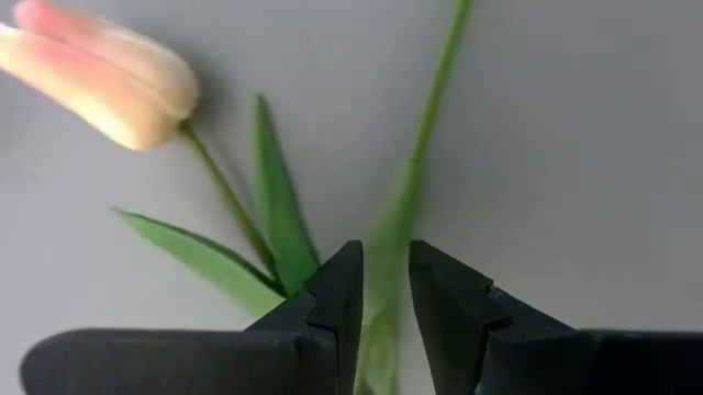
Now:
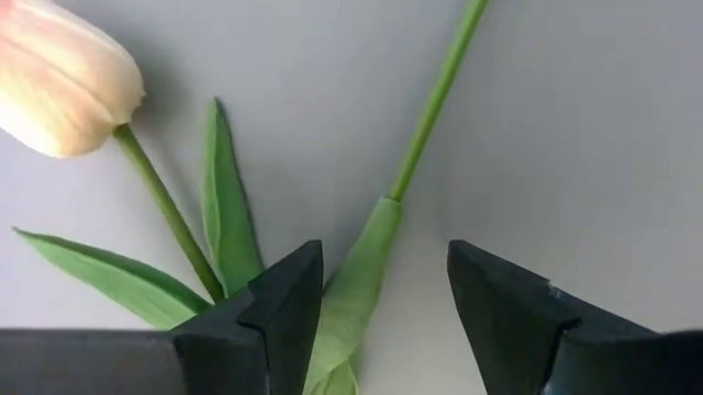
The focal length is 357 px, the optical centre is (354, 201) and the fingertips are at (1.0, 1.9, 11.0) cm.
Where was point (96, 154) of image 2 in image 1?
[164, 146]
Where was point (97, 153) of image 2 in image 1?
[165, 145]
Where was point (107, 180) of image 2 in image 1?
[174, 170]
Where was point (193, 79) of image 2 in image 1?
[238, 80]
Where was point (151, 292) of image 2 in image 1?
[219, 260]
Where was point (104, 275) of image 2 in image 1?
[184, 247]
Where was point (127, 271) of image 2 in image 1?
[202, 243]
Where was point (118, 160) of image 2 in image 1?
[182, 152]
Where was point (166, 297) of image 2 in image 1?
[230, 264]
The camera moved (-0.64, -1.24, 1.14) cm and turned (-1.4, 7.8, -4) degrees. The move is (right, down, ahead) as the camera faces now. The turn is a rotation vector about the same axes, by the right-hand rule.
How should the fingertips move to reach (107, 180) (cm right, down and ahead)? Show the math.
Match in image 1: (174, 170)
Lens distortion: small
Corrected for the turn = (174, 170) rotated by (1.4, -7.8, 4) degrees = (111, 143)
Shift in y = 143 − 180 = -37 px
Pixels from centre = 143 − 201 = -58 px
Depth = (focal length × move down − pixels from centre × move ahead) ÷ shift = (357 × (-1.24) − (-58) × 1.14) ÷ (-37) = (-442.68 − (-66.12)) ÷ (-37) = -376.56 ÷ (-37) = 10.2 cm
Right of the camera = (x − centre x) × depth ÷ focal length = (107 − 354) × 10.2 ÷ 357 = -7.1 cm
Down from the camera = (y − centre y) × depth ÷ focal length = (180 − 201) × 10.2 ÷ 357 = -0.6 cm
Offset = (right, down, depth) − fingertips = (-7.1, -0.6, 10.2) − (1.0, 1.9, 11.0) = (-8.1, -2.5, -0.8) cm
If I closed now, would that point be between the fingertips? no
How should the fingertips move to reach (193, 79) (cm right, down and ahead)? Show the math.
Match in image 1: (238, 80)
Lens distortion: small
Corrected for the turn = (238, 80) rotated by (1.4, -7.8, 4) degrees = (190, 53)
Shift in y = 53 − 79 = -26 px
Pixels from centre = 53 − 201 = -148 px
Depth = (focal length × move down − pixels from centre × move ahead) ÷ shift = (357 × (-1.24) − (-148) × 1.14) ÷ (-26) = (-442.68 − (-168.72)) ÷ (-26) = -273.96 ÷ (-26) = 10.5 cm
Right of the camera = (x − centre x) × depth ÷ focal length = (193 − 354) × 10.5 ÷ 357 = -4.7 cm
Down from the camera = (y − centre y) × depth ÷ focal length = (79 − 201) × 10.5 ÷ 357 = -3.6 cm
Offset = (right, down, depth) − fingertips = (-4.7, -3.6, 10.5) − (1.0, 1.9, 11.0) = (-5.7, -5.5, -0.5) cm
If I closed now, would that point be between the fingertips? no
